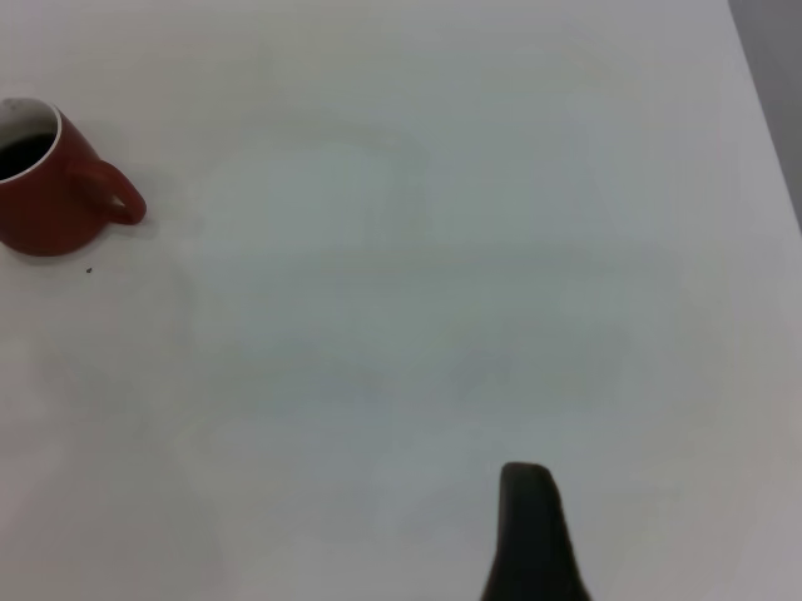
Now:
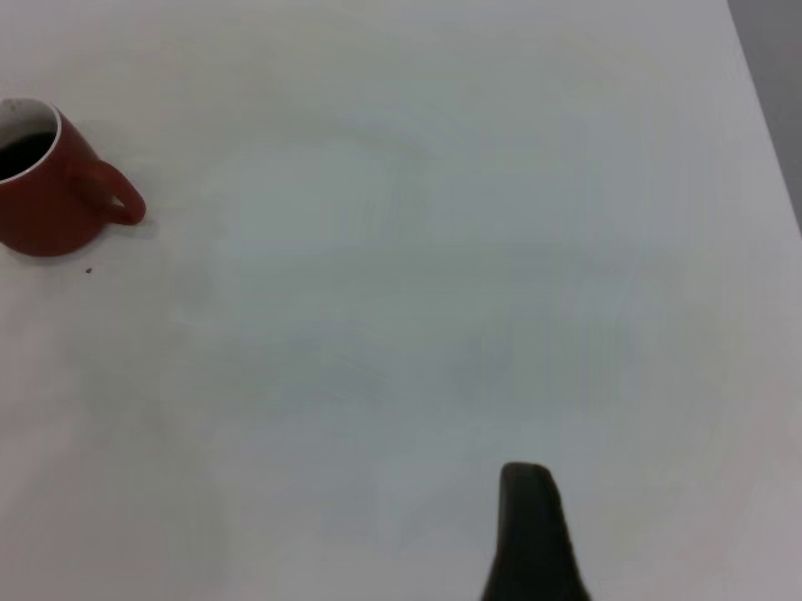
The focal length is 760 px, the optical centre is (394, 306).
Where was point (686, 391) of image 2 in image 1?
[685, 391]
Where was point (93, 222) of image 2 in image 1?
[93, 221]
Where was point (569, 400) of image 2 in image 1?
[568, 399]
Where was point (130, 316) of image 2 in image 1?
[131, 315]
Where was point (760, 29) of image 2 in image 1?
[759, 29]
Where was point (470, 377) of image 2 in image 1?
[470, 377]
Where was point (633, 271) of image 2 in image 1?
[632, 271]
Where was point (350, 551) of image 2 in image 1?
[350, 550]
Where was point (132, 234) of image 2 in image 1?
[132, 234]
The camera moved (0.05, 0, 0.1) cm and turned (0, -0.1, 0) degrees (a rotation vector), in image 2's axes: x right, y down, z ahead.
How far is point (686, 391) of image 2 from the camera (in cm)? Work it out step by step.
Match in image 1: (685, 391)
Lens distortion: small
Without the rotation = (685, 391) rotated by (0, 0.1, 0) degrees = (687, 391)
Disparity in x = 687 - 686 = 1 px, too small to triangulate
Depth by eye ~ 50.9 cm
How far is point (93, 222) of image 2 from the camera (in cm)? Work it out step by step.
Match in image 1: (93, 221)
Lens distortion: small
Without the rotation = (93, 221) rotated by (0, 0.1, 0) degrees = (95, 221)
Disparity in x = 95 - 93 = 2 px, too small to triangulate
Depth by eye ~ 56.8 cm
